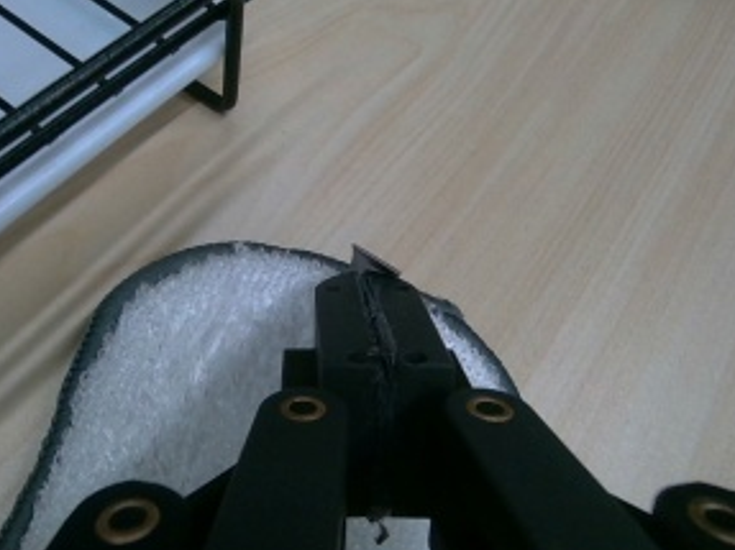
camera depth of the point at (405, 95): 0.18 m
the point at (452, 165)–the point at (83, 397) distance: 0.12 m
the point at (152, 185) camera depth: 0.14 m
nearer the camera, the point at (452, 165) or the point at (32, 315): The point at (32, 315)
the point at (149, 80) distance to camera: 0.12 m
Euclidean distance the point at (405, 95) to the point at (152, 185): 0.08 m
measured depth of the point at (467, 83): 0.19 m
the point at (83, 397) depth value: 0.11 m
